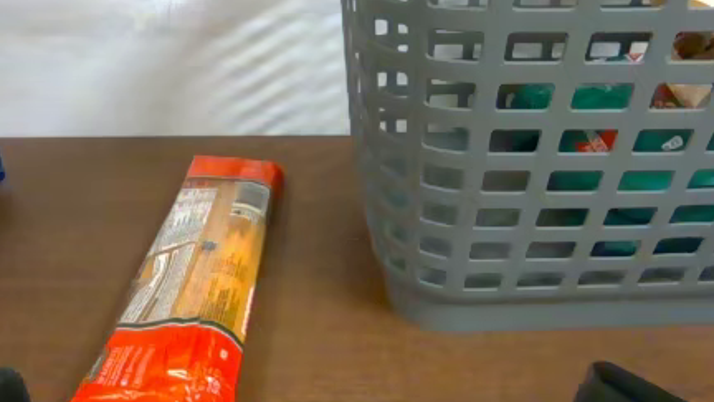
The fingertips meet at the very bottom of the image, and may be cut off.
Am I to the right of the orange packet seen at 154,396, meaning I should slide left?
yes
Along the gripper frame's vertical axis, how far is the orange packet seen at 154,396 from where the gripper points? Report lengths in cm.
12.7 down
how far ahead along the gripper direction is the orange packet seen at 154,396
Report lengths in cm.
12.4
